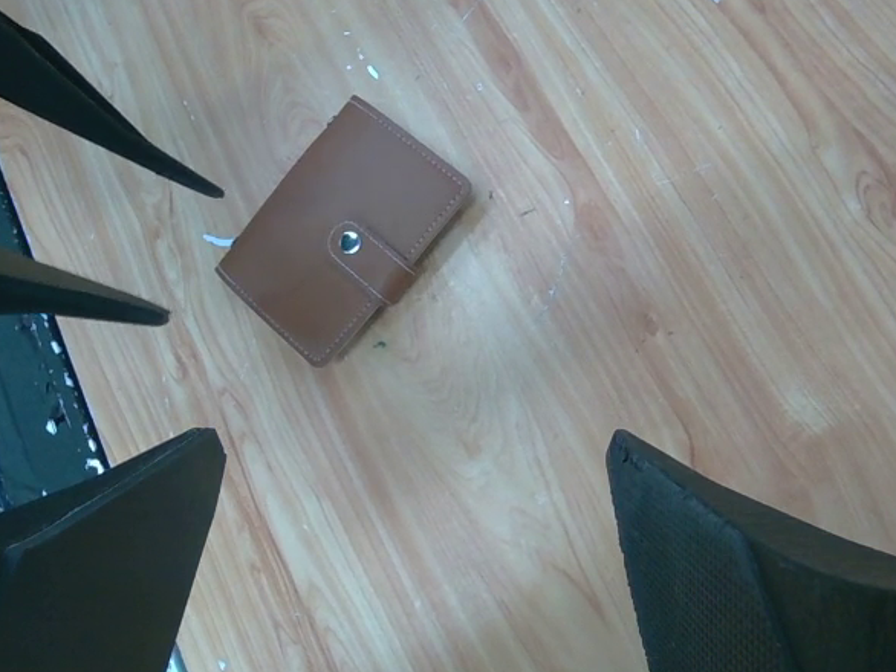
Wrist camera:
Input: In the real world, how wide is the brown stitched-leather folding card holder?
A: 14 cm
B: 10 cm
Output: B
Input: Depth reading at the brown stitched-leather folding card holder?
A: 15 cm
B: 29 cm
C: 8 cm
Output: B
